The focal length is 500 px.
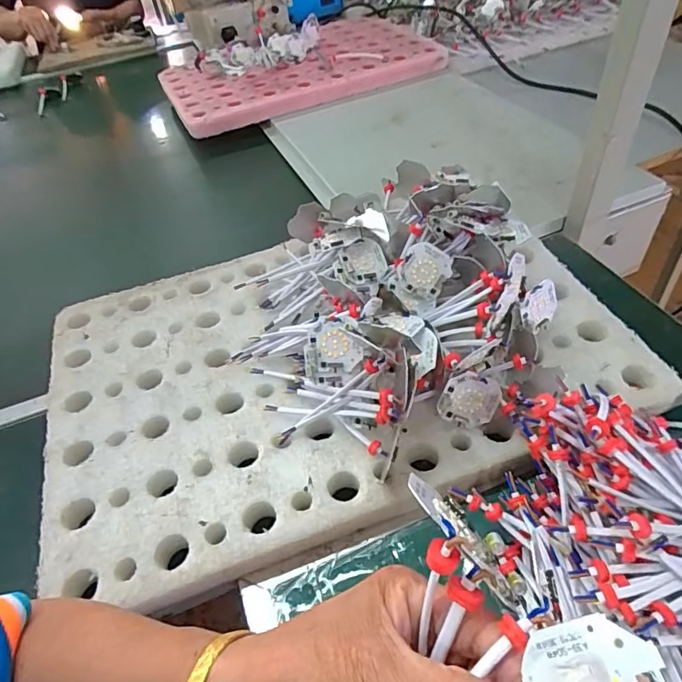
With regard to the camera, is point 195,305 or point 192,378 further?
point 195,305

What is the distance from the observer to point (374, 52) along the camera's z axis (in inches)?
41.20

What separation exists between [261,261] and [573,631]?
20.47 inches

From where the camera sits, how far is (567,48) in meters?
1.138

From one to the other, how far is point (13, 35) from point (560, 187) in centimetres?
177.8

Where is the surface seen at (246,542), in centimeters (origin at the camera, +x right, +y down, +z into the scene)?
(-7.2, 15.5, 37.9)

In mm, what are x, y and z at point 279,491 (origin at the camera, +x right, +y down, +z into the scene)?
(-50, 123, 405)

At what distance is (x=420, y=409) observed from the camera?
0.445 metres

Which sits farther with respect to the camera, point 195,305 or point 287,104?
point 287,104

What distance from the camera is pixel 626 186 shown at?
2.152 ft

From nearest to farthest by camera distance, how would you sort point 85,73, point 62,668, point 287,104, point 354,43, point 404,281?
1. point 62,668
2. point 404,281
3. point 287,104
4. point 354,43
5. point 85,73

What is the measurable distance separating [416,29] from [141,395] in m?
1.097

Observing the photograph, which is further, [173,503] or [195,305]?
[195,305]

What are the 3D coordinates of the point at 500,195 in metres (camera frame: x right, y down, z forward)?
(0.160, -0.146, 0.512)

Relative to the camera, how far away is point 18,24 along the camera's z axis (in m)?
1.540

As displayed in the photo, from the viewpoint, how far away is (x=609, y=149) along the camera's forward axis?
22.43 inches

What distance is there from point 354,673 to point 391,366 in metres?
0.264

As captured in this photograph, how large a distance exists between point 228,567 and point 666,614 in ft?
0.925

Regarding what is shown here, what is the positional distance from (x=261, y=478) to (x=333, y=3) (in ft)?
4.651

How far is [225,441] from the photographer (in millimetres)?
441

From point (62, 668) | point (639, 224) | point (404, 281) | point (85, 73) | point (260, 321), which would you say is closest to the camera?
point (62, 668)

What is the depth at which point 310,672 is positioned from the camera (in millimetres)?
177

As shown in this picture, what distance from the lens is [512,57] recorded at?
3.735 feet
